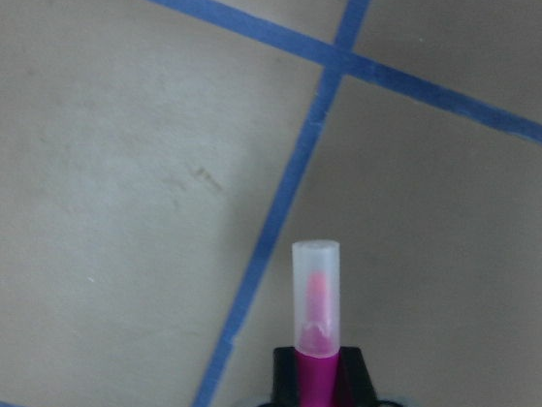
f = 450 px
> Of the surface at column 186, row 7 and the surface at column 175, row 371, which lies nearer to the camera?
surface at column 186, row 7
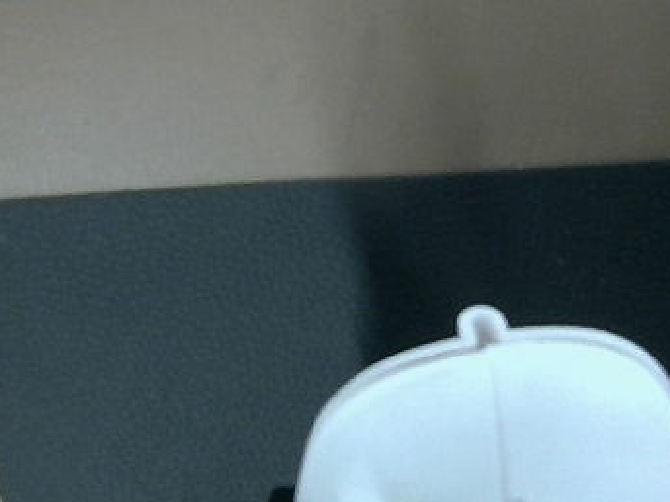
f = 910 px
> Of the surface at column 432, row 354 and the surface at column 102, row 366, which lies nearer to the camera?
surface at column 432, row 354
